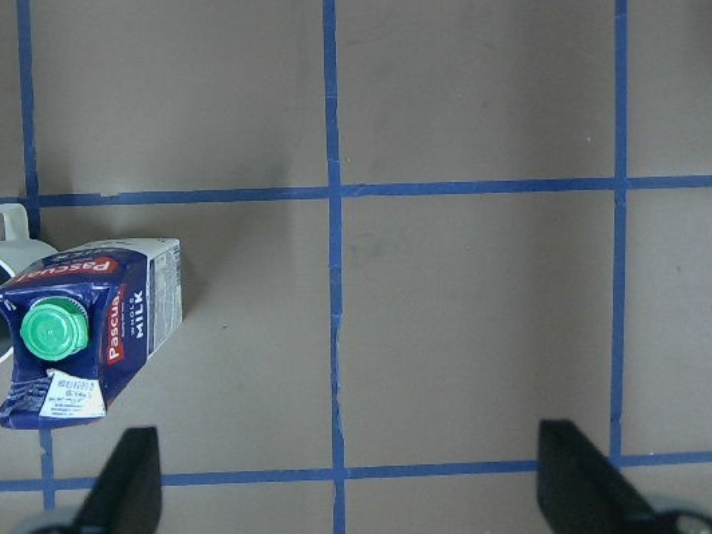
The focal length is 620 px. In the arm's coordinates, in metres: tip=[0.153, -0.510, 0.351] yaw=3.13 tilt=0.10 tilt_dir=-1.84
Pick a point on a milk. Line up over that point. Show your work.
Milk: pixel (83, 327)
Spot straight below the gripper: (304, 277)
Gap right in the picture: about -0.117 m
Gap up in the picture: about 0.000 m
Picture right, in the arm's axes = (cos(yaw), sin(yaw)) = (cos(3.13), sin(3.13)) = (-1.000, 0.012)
Picture up, in the arm's axes = (-sin(yaw), cos(yaw)) = (-0.012, -1.000)
Move = gap right * picture right + gap up * picture up = -0.117 * (-1.000, 0.012) + 0.000 * (-0.012, -1.000) = (0.117, -0.001) m
Goal = tip + move = (0.153, -0.510) + (0.117, -0.001) = (0.270, -0.511) m
Length of the move = sqrt(0.117^2 + (-0.001)^2) = 0.117 m
Lined up before moving (within 0.02 m)? 0.117 >= 0.02, so no
